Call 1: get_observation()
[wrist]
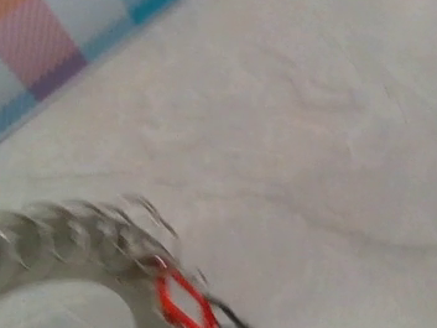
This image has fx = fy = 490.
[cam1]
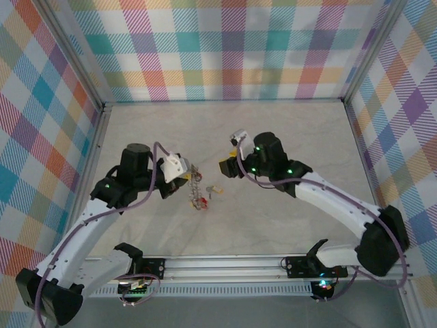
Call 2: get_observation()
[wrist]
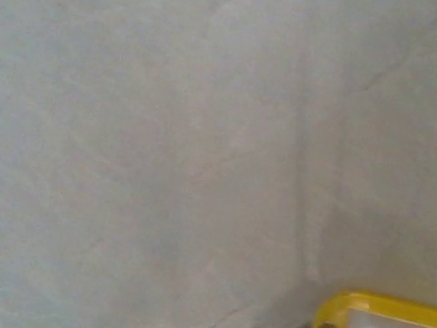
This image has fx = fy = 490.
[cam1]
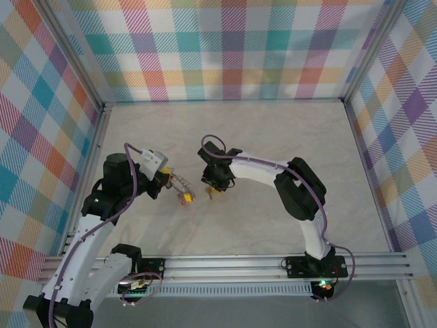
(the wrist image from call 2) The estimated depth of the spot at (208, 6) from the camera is 9.6 centimetres.
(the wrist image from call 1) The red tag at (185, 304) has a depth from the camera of 20.5 centimetres.
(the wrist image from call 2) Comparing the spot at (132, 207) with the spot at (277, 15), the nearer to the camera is the spot at (277, 15).
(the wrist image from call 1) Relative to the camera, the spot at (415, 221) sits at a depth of 34.1 centimetres.
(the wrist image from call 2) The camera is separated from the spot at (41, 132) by 12.6 centimetres.
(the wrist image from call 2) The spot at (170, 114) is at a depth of 10.7 centimetres.
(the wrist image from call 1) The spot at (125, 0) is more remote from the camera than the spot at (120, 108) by 15.2 centimetres.
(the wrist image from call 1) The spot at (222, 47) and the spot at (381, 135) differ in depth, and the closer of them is the spot at (381, 135).
